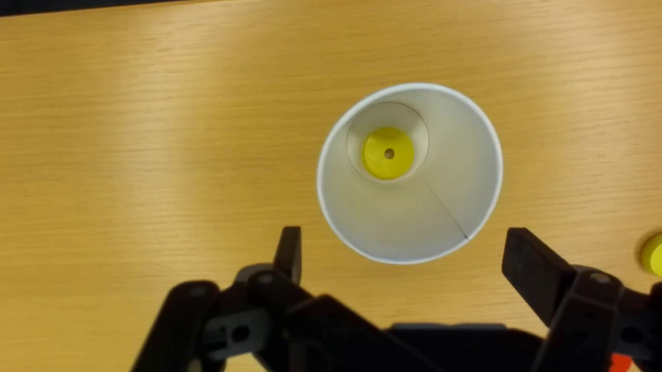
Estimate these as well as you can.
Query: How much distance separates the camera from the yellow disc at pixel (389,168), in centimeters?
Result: Maybe 28.2 cm.
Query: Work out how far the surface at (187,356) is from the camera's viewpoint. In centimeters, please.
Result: Roughly 8.3 cm from the viewpoint.
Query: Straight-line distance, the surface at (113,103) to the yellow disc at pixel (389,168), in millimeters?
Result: I'd say 213 mm.
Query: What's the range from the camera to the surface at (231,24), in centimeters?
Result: 26.6 cm, roughly.
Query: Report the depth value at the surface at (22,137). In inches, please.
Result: Close to 11.7 in.
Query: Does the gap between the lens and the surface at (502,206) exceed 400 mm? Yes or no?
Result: No.
